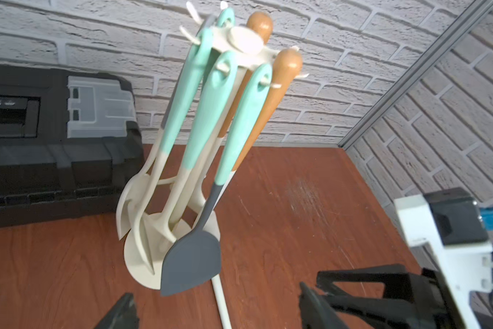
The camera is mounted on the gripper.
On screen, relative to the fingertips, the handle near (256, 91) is higher.
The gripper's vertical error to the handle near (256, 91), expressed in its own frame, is 2 inches up.
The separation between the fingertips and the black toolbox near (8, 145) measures 14 inches.
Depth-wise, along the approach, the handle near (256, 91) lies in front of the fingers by 4 inches.
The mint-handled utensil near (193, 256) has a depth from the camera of 13 inches.
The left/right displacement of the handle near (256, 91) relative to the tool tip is 1 inch right.
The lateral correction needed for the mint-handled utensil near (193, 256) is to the left.
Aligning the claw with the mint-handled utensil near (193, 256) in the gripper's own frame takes 1 inch left and 7 inches down.
